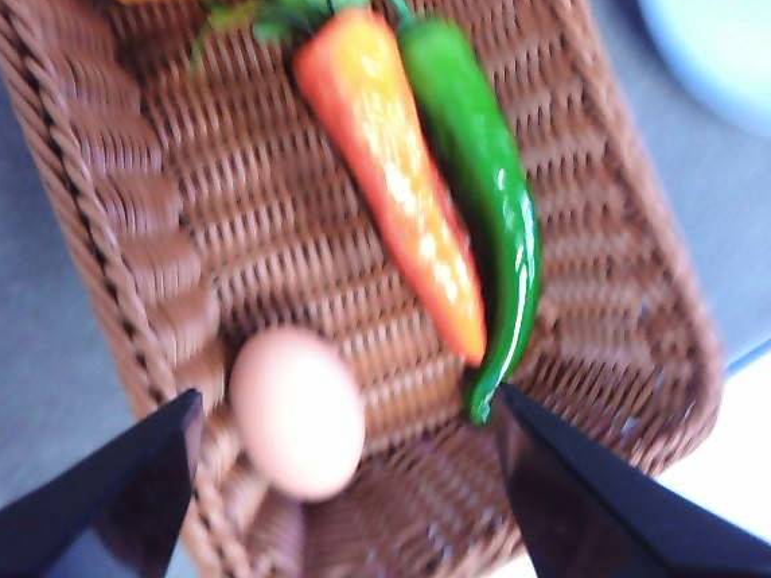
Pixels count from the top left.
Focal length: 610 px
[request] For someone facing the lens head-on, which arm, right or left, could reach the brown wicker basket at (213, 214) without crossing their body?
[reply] right
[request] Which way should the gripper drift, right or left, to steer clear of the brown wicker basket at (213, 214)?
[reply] right
